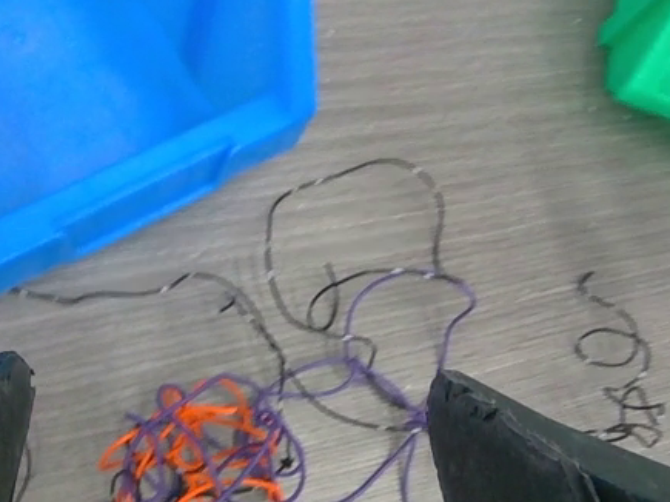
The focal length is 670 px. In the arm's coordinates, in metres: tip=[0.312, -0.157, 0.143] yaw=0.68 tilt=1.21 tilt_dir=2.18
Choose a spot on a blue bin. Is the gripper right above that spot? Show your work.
Blue bin: at (63, 74)
Where the gripper would land: (173, 448)
Gap right in the image ≈ -0.055 m
Gap up in the image ≈ 0.167 m
Image right, in the arm's axes = (cos(yaw), sin(yaw)) = (cos(0.68), sin(0.68)) = (0.778, 0.629)
Image up, in the arm's axes = (-sin(yaw), cos(yaw)) = (-0.629, 0.778)
Move = gap right × image right + gap up × image up = -0.055 × (0.778, 0.629) + 0.167 × (-0.629, 0.778) = (-0.148, 0.095) m
New position = tip + move = (0.312, -0.157) + (-0.148, 0.095) = (0.164, -0.062) m
Length of the move = √((-0.148)² + 0.095²) = 0.176 m
Lined up (within 0.02 m)? 0.176 ≥ 0.02, so no
